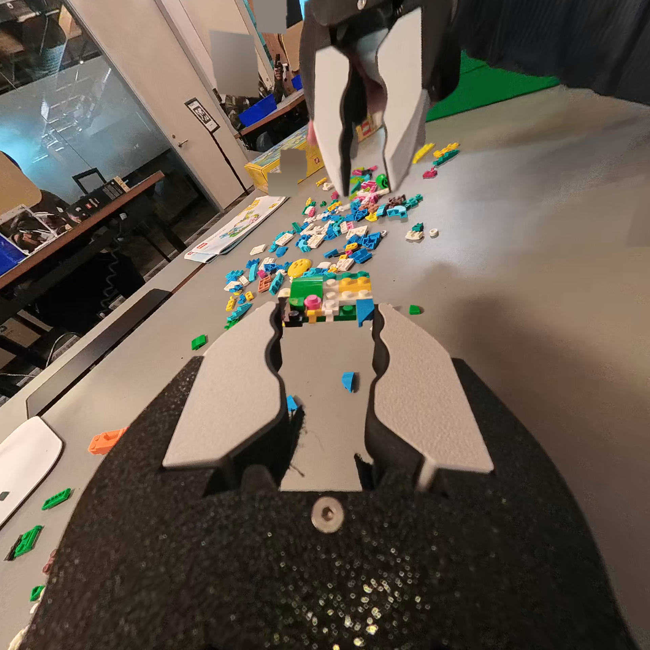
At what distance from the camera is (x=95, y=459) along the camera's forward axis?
0.831ft

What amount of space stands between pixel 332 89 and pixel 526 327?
20.0cm

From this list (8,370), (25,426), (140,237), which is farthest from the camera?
(140,237)

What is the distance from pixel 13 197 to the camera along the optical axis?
113.6cm

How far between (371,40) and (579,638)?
0.280 metres

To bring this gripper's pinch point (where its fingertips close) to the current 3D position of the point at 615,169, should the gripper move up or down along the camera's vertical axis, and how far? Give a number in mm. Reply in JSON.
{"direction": "up", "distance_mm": 113}

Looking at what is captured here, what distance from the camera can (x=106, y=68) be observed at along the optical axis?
114.59 inches

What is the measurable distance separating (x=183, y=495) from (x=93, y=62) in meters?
4.572

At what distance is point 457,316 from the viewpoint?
0.615ft

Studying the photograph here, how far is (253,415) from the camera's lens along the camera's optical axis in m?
0.072

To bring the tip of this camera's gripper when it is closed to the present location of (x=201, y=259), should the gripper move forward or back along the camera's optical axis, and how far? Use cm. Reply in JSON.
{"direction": "forward", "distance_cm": 35.9}

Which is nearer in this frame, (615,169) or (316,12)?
(316,12)

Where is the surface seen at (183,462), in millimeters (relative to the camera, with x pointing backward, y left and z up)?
(-61, 32, -31)

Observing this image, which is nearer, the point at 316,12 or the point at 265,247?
the point at 316,12

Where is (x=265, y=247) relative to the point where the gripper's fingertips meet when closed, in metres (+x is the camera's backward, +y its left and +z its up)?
(-0.275, 0.092, 0.109)

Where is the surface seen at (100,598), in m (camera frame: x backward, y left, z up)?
(-0.040, 0.033, -0.040)

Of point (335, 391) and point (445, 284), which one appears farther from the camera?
point (445, 284)

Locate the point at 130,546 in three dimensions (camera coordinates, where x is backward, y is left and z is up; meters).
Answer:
(-0.048, 0.035, -0.039)

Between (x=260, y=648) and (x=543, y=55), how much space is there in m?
0.350

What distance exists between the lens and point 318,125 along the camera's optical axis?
0.642ft

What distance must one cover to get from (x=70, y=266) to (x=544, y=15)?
5.702 feet

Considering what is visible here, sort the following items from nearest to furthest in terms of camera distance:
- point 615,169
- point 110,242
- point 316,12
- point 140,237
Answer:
1. point 316,12
2. point 615,169
3. point 110,242
4. point 140,237

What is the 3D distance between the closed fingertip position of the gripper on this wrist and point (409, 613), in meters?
0.117

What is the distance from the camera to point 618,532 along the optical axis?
97 millimetres

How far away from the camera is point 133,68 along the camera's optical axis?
3042mm

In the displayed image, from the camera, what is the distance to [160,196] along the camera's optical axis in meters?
3.508

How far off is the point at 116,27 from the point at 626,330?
479.8cm
